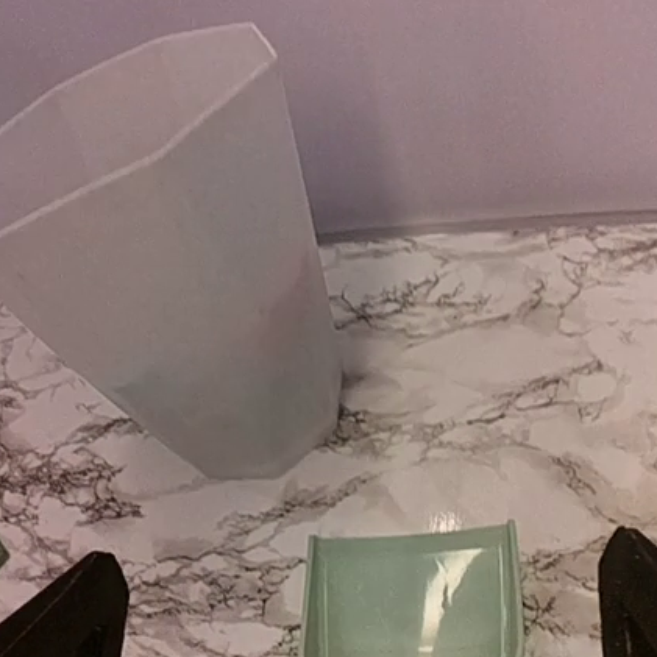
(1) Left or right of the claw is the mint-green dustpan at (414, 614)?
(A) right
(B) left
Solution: (A) right
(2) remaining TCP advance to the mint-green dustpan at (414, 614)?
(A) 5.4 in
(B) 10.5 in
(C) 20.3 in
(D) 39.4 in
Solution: (A) 5.4 in
